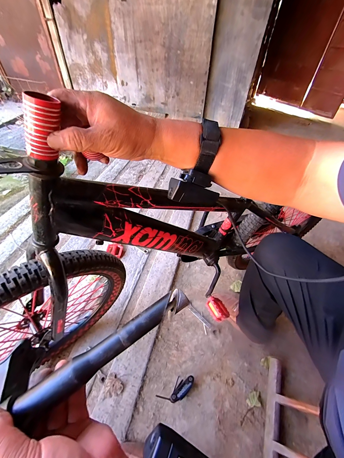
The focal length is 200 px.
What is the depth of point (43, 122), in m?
0.201
